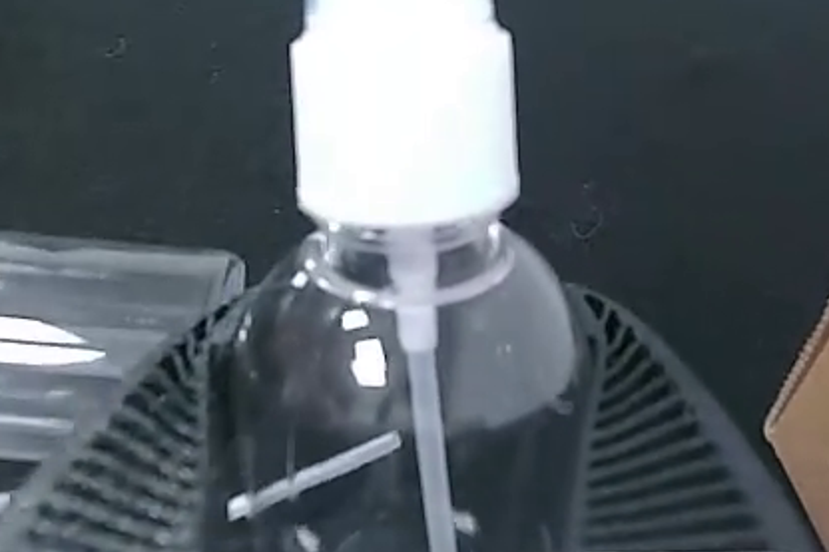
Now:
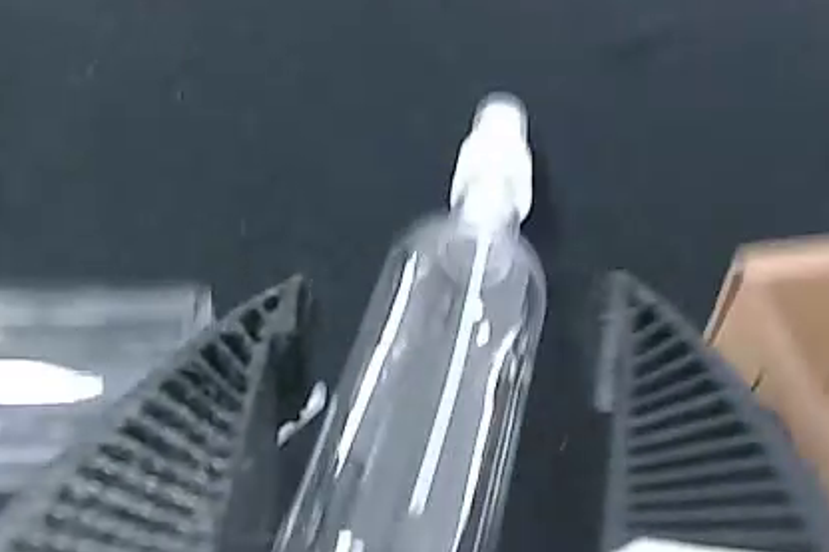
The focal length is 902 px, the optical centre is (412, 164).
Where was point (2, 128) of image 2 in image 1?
[22, 88]
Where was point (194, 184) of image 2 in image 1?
[220, 157]
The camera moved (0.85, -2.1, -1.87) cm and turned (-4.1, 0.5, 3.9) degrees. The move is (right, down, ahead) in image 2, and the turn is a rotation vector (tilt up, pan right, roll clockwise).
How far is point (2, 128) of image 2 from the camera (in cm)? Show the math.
Match in image 1: (22, 88)
Lens distortion: small
Without the rotation = (22, 88) rotated by (4.1, -0.5, -3.9) degrees = (3, 50)
Disparity in y = 50 - 128 = -78 px
Pixels from centre = 50 - 164 = -114 px
Depth = (focal length * move down - pixels from centre * move ahead) / disparity = (902 * (-2.1) - (-114) * (-1.87)) / (-78) = (-1894.2 - 213.18) / (-78) = -2107.38 / (-78) = 27.0 cm
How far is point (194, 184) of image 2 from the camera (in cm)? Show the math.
Match in image 1: (220, 157)
Lens distortion: small
Without the rotation = (220, 157) rotated by (4.1, -0.5, -3.9) degrees = (209, 106)
Disparity in y = 106 - 184 = -78 px
Pixels from centre = 106 - 164 = -58 px
Depth = (focal length * move down - pixels from centre * move ahead) / disparity = (902 * (-2.1) - (-58) * (-1.87)) / (-78) = (-1894.2 - 108.46) / (-78) = -2002.66 / (-78) = 25.7 cm
